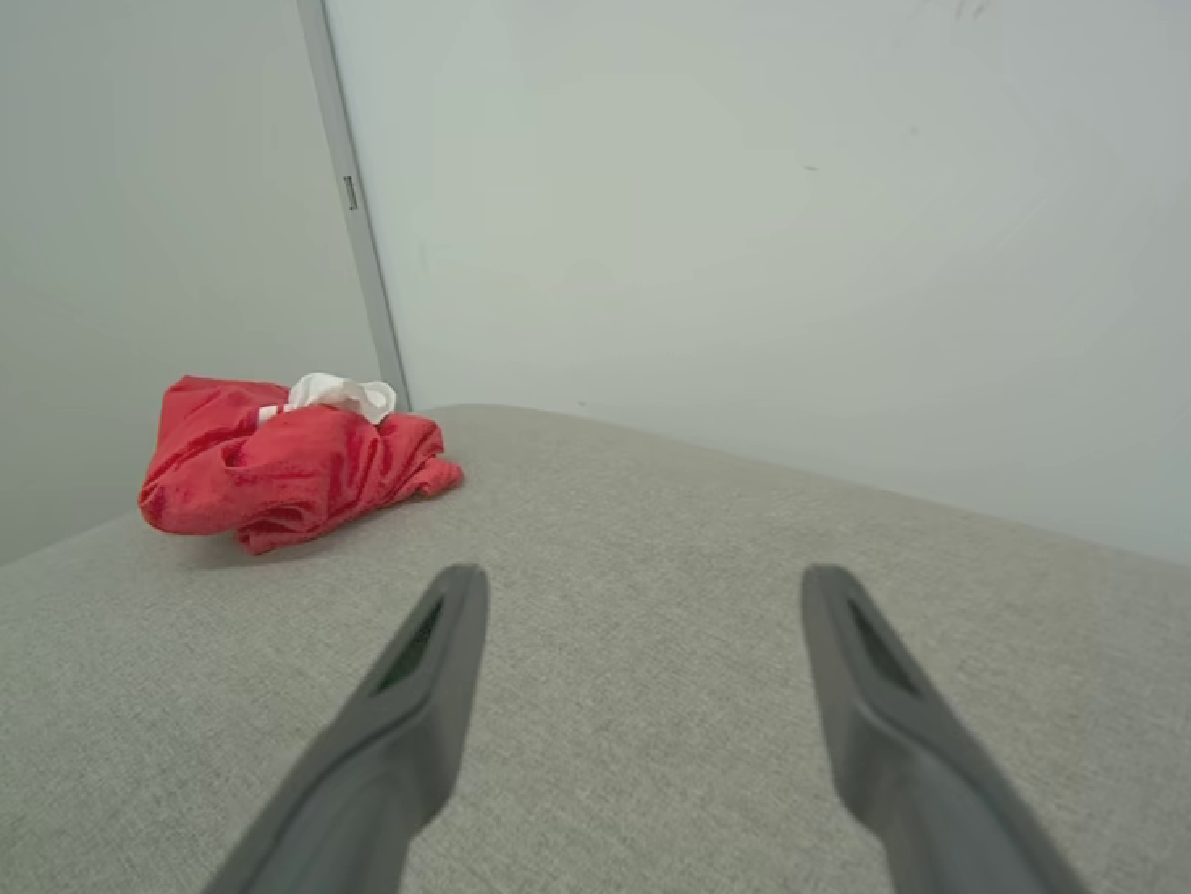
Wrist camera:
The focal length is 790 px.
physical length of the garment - 6.2 in
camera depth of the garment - 15.5 in
